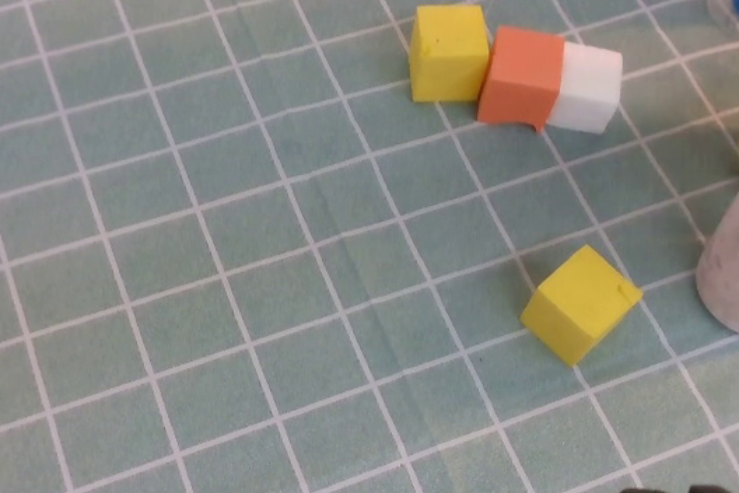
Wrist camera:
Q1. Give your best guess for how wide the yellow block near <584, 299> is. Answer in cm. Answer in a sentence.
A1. The real width of the yellow block near <584, 299> is roughly 4.6 centimetres.

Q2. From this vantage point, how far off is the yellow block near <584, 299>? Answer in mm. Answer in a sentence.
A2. Looking through the camera, the yellow block near <584, 299> is about 386 millimetres away.

